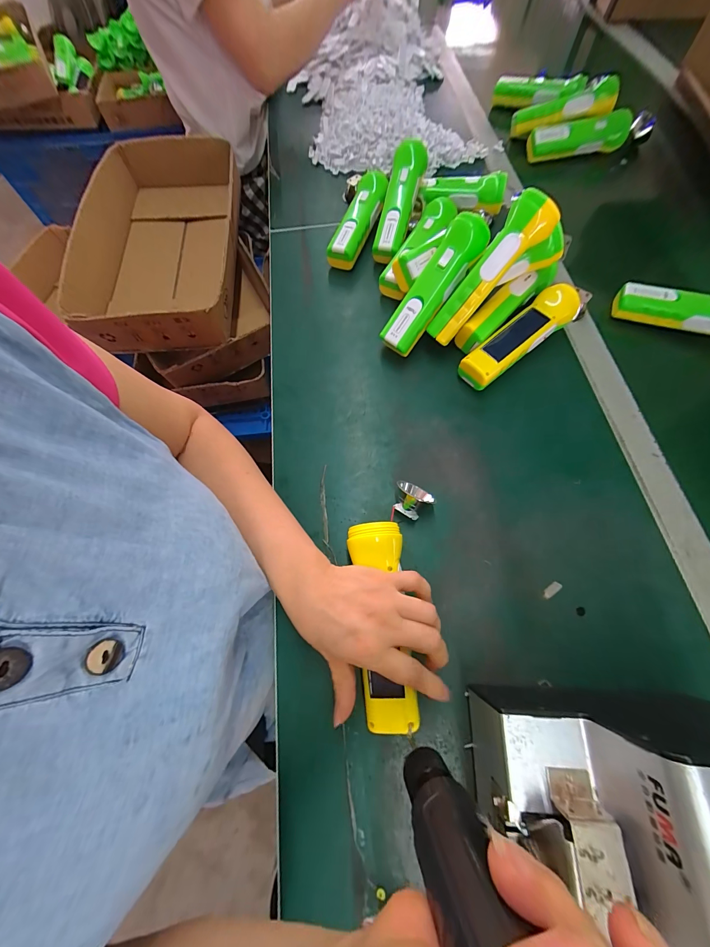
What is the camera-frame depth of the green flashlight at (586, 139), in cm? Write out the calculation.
Edges: (526, 149), (632, 125)
Actual span across the line of sight ≈ 19.7 cm
Apparent span = sqrt((632 - 526)^2 + (149 - 125)^2) = 109 px
Focal length ≈ 320 px
Depth = focal length * actual span / apparent span = 320 * 19.7 / 109 = 57.8 cm
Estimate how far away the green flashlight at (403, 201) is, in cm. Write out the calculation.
Edges: (414, 138), (385, 263)
Actual span across the line of sight ≈ 18.9 cm
Apparent span = sqrt((414 - 385)^2 + (263 - 138)^2) = 128 px
Depth = focal length * actual span / apparent span = 320 * 18.9 / 128 = 47.2 cm
